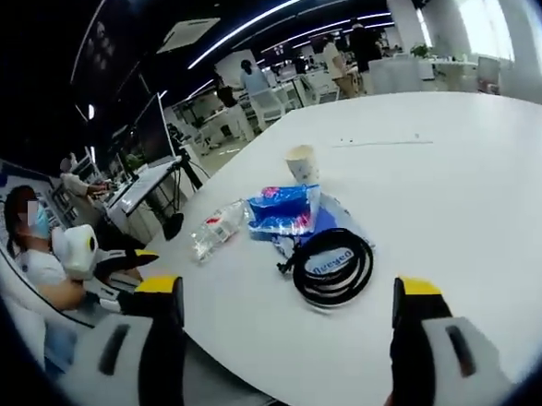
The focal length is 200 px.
Input: Depth ordering question: point column 268, row 227 in front of point column 307, row 27 relative to the camera?
A) Yes
B) No
Output: A)
Input: What depth does the camera see point column 386, row 178 at?
A) 201 millimeters
B) 119 millimeters
C) 70 millimeters
D) 340 millimeters
Output: D)
Input: How far is it from point column 307, row 27 over to point column 299, row 91?
A) 5949 millimeters
B) 12999 millimeters
C) 2723 millimeters
D) 28401 millimeters
Output: C)
Input: Please report how much more distance separates the camera from point column 299, row 91 than from point column 262, row 338.
A) 3063 millimeters
B) 5756 millimeters
Output: A)
Input: How long would a straight line from point column 268, row 227 to point column 392, row 213 be?
A) 58 millimeters
B) 219 millimeters
C) 113 millimeters
Output: B)
